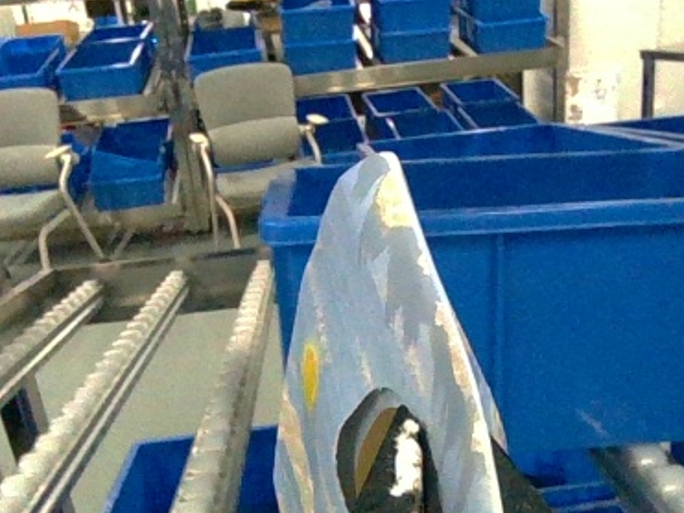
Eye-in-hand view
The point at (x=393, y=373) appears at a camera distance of 10.2 cm.
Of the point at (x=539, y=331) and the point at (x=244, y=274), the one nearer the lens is the point at (x=539, y=331).
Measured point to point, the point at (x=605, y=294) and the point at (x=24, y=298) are 88.2 cm apart.
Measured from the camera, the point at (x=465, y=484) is 7.9 cm away.
